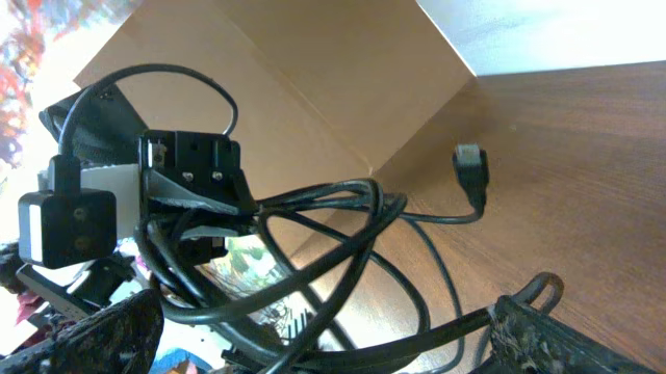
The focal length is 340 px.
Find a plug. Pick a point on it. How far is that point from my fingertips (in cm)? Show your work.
Where the fingertips would meet: pixel (329, 310), depth ≈ 9.5 cm
Plug: pixel (66, 212), depth ≈ 19.0 cm
Forward = object depth − fingertip depth = 19.0 − 9.5 = 9.5 cm
Right of the fingertips ≈ -14.9 cm
Down from the fingertips ≈ -2.0 cm
Straight-line distance = √(forward² + right² + down²) = √(9.5² + (-14.9)² + (-2.0)²) = 17.8 cm
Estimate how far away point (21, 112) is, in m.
2.135
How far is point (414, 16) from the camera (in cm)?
93.3
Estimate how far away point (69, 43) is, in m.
2.102
